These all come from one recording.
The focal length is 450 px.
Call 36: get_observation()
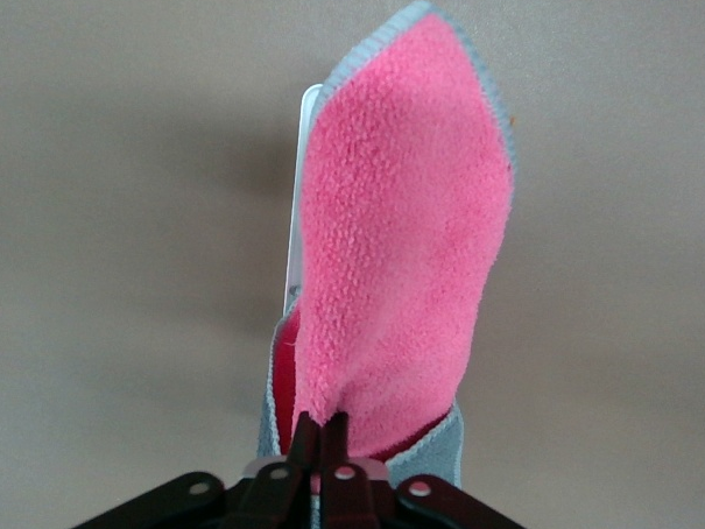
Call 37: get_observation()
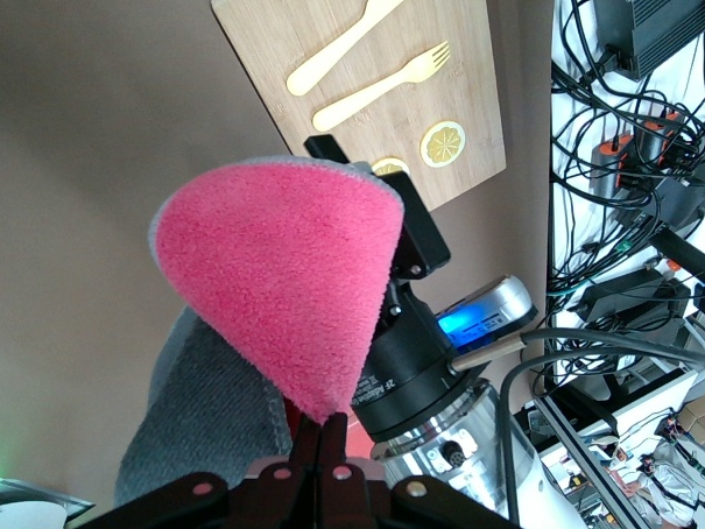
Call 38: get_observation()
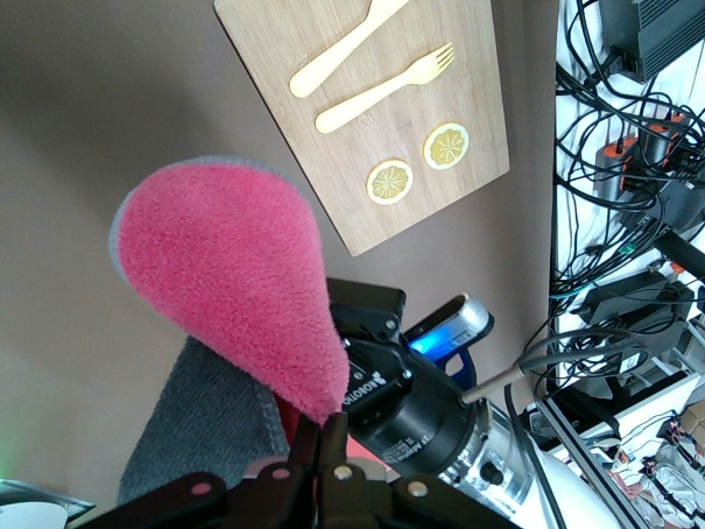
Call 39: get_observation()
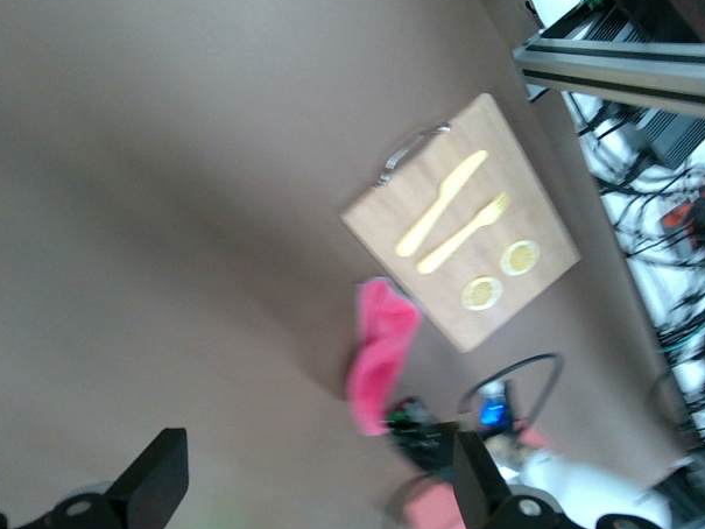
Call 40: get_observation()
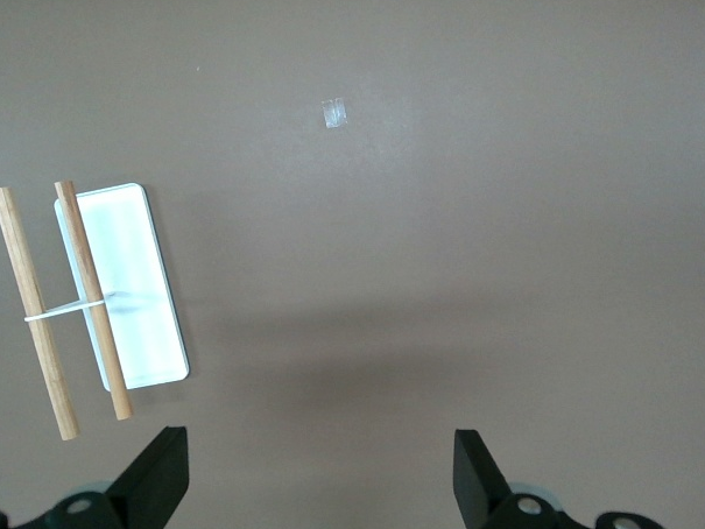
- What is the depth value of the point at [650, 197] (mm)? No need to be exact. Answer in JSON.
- {"value_mm": 512}
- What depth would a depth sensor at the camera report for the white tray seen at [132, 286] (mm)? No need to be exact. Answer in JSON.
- {"value_mm": 533}
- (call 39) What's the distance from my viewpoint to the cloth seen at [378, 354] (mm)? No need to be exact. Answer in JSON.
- {"value_mm": 692}
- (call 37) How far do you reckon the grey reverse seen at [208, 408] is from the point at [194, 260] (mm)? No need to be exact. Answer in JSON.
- {"value_mm": 59}
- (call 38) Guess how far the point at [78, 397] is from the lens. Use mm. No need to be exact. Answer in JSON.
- {"value_mm": 598}
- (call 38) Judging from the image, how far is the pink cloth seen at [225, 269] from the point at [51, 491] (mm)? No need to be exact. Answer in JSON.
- {"value_mm": 783}
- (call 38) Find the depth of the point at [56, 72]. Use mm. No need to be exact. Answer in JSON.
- {"value_mm": 361}
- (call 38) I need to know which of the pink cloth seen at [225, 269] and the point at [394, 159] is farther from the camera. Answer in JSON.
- {"value": "point at [394, 159]"}
